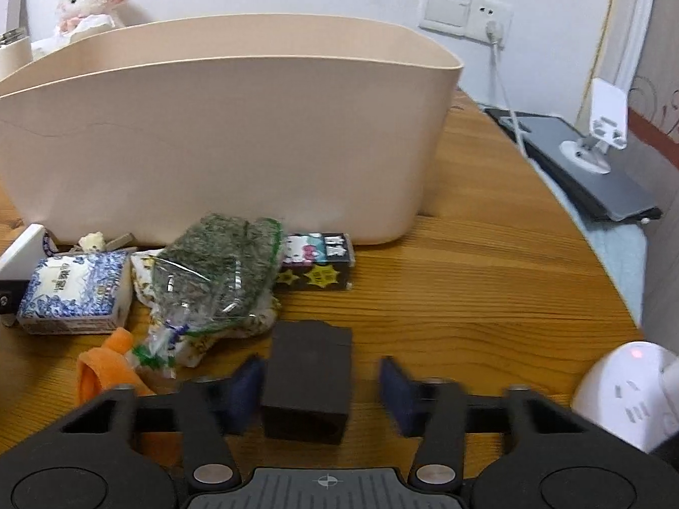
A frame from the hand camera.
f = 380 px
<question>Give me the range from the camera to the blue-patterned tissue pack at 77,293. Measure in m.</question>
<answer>About 0.161 m.</answer>
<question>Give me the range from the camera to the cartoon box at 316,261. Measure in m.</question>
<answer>About 0.189 m.</answer>
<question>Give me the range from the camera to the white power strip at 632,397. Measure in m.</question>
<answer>About 0.128 m.</answer>
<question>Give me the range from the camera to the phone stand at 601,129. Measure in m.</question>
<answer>About 0.418 m.</answer>
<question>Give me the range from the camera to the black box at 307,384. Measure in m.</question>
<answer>About 0.131 m.</answer>
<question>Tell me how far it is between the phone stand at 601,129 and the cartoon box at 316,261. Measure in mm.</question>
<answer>They're about 514 mm apart.</answer>
